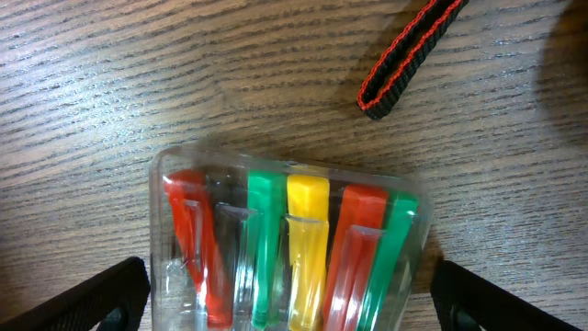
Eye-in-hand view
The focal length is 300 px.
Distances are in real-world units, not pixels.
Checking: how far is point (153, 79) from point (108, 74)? 1.4 centimeters
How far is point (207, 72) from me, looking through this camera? 8.6 centimeters
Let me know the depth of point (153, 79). 8.7 centimeters
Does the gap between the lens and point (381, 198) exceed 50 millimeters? yes
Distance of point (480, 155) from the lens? 8.6 centimeters
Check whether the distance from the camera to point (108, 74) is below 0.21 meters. yes
